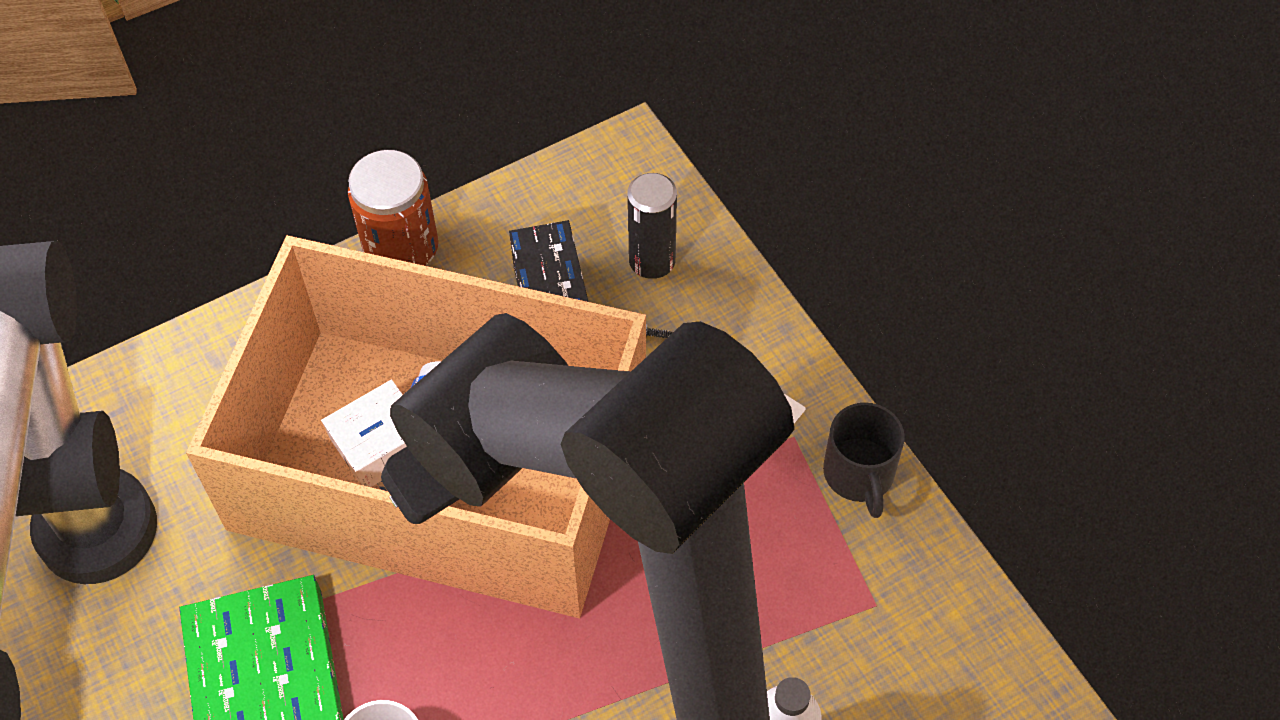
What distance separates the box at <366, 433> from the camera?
The picture puts the box at <366, 433> at a depth of 1.63 m.
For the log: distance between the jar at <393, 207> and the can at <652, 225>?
The 3D distance between the jar at <393, 207> and the can at <652, 225> comes to 0.28 m.
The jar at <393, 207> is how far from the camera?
The z-distance from the camera to the jar at <393, 207> is 1.76 m.
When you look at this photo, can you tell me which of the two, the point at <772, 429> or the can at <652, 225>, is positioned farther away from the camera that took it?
Of the two, the point at <772, 429> and the can at <652, 225>, the farther is the can at <652, 225>.
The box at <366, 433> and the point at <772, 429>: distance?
The distance of the box at <366, 433> from the point at <772, 429> is about 0.82 m.
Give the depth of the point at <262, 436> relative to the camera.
From where the picture was taken, the point at <262, 436> is about 1.71 m away.
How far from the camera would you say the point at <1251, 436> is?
The camera's distance to the point at <1251, 436> comes out to 2.70 m.
